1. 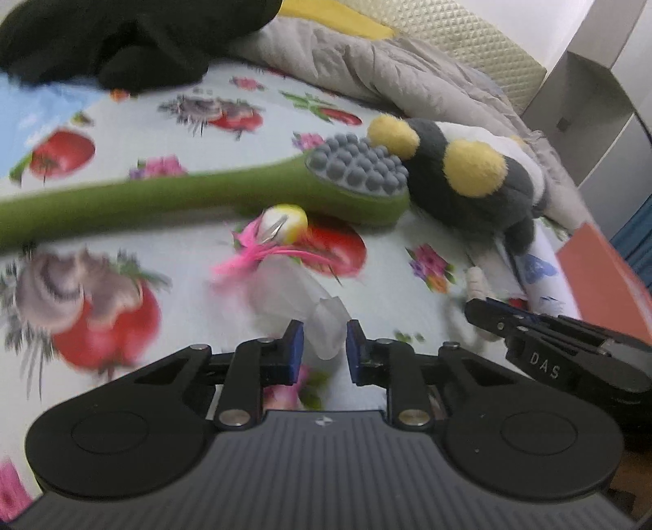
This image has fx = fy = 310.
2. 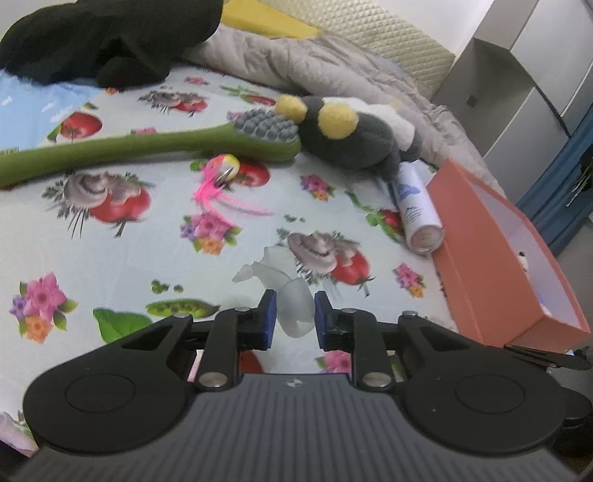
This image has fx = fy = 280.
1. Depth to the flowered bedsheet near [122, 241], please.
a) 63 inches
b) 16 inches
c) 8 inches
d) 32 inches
c) 8 inches
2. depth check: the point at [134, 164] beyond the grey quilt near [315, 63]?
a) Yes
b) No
b) No
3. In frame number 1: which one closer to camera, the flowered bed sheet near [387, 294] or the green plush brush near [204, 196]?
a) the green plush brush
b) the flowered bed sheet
a) the green plush brush
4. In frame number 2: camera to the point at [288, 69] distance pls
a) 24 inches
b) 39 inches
a) 24 inches
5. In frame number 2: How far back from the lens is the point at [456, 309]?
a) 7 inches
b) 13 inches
b) 13 inches
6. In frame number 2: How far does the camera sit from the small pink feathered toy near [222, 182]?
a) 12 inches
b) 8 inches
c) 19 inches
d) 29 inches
a) 12 inches
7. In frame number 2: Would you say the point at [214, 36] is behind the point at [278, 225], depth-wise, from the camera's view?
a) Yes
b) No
a) Yes
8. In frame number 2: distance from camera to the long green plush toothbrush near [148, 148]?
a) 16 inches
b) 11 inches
b) 11 inches
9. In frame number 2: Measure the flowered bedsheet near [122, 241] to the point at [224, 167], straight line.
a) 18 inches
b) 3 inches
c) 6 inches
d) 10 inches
c) 6 inches
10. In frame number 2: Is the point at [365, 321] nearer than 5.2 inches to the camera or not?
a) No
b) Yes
b) Yes
